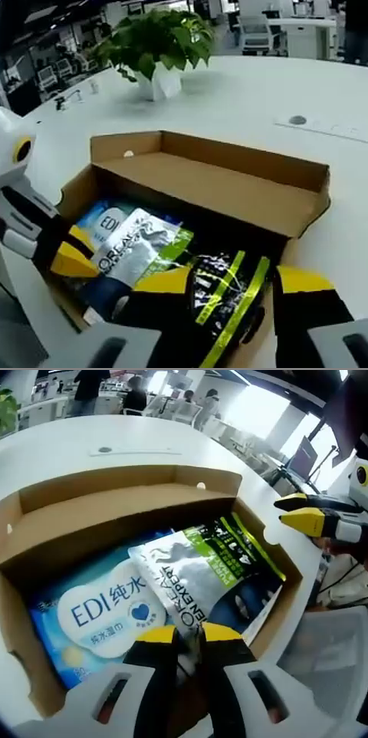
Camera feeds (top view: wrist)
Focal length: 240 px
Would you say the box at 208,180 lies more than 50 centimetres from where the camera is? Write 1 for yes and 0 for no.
0
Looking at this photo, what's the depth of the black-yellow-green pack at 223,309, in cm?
Roughly 16.0 centimetres.
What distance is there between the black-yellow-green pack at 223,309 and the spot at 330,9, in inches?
Roughly 221.3 inches.
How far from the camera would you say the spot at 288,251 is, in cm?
Roughly 16.2 centimetres.
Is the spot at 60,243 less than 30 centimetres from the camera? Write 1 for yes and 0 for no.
1
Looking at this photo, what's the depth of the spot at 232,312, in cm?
Roughly 15.6 centimetres.
